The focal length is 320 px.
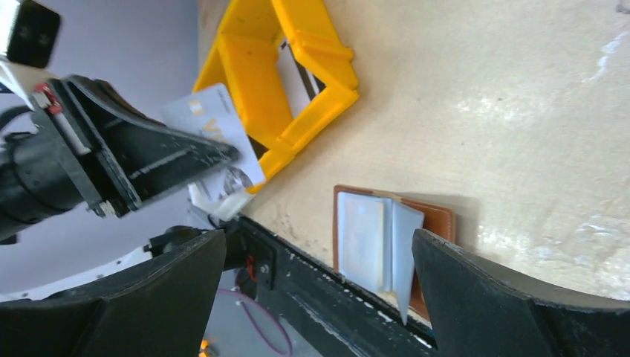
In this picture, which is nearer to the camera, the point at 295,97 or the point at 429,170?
the point at 429,170

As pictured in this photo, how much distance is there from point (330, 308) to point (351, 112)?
0.240 metres

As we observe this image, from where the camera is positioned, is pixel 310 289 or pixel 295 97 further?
pixel 310 289

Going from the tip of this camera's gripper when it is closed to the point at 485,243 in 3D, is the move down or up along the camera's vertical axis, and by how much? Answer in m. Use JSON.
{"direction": "down", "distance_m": 0.021}

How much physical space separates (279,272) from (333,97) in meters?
0.293

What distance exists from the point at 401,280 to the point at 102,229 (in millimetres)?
657

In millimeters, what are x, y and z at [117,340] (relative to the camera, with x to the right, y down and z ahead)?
(-44, 34, 69)

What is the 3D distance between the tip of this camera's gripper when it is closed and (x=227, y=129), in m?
0.149

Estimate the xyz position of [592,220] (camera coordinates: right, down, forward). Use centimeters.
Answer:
(16.7, 2.3, 19.6)

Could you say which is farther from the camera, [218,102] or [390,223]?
[390,223]

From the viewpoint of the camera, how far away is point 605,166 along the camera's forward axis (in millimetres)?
189

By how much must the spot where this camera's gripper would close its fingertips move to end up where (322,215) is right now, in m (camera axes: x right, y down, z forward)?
(0.004, 0.014, 0.254)

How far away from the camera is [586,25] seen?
0.622 ft

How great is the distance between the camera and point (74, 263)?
65.5 cm

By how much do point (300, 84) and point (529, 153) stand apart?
25.3cm

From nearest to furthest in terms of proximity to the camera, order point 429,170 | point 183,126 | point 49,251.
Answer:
point 183,126 < point 429,170 < point 49,251

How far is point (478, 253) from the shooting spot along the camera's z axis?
0.254 metres

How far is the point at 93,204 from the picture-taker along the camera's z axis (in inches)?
8.49

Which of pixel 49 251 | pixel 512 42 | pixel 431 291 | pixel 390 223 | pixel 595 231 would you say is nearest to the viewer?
pixel 431 291

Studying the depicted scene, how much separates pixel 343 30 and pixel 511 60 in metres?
0.180

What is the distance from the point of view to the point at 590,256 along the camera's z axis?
199mm

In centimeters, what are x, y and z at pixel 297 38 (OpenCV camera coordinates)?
(-2.1, -12.8, 28.5)

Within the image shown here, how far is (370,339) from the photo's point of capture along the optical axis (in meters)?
0.353

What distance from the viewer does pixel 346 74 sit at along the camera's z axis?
0.322 metres

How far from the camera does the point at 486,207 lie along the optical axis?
246 mm

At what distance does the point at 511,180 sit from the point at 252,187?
327 mm

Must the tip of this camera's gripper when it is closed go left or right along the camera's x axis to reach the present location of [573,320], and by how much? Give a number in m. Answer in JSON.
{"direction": "right", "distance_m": 0.044}
